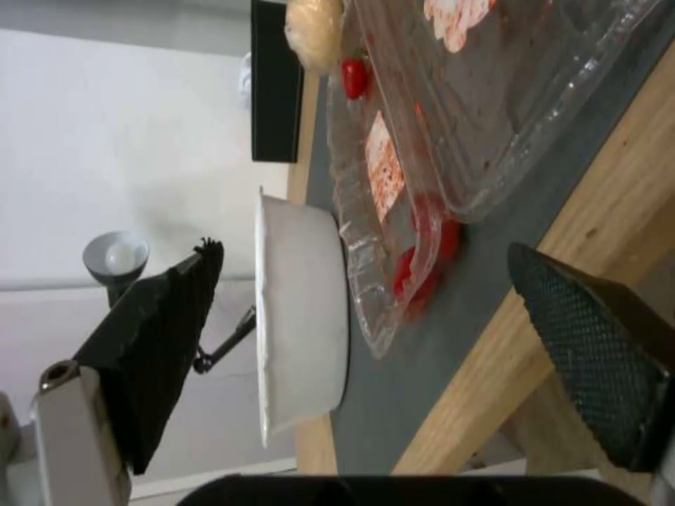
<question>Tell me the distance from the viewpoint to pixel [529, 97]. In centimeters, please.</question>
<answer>The camera is 13.6 cm from pixel [529, 97].</answer>
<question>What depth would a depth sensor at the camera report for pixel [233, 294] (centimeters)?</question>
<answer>Estimated at 109.4 cm.</answer>
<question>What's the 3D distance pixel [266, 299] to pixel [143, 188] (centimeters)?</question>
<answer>About 71.3 cm apart.</answer>
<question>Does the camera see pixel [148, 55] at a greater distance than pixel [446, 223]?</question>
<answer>Yes.</answer>
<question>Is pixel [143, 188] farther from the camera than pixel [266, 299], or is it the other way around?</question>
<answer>Pixel [143, 188] is the more distant one.</answer>
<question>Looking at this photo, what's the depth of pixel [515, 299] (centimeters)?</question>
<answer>Maybe 14.8 cm.</answer>
